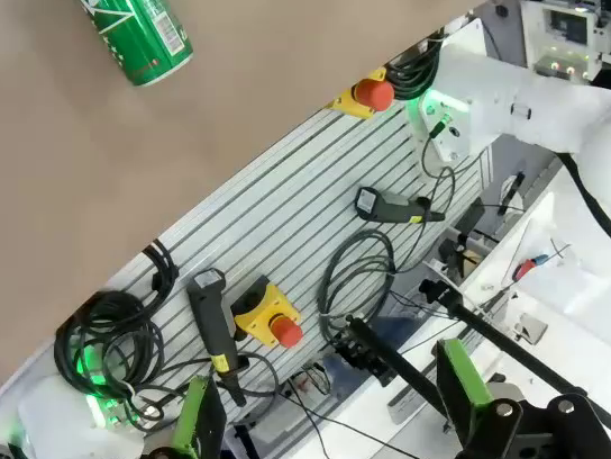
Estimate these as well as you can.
- Can you tell how far the spot at column 537, row 414 is from the camera? Give it in inches. A rough figure will do. Answer in a sentence.
- It's roughly 4 inches from the lens.
- Can you tell how far the spot at column 24, row 306 is from the camera? Give it in inches. A rough figure will do. Answer in a sentence.
- It's roughly 12 inches from the lens.
- Can you tell how far the spot at column 182, row 343 is from the camera? Give it in inches. A rough figure will do. Answer in a sentence.
- It's roughly 24 inches from the lens.
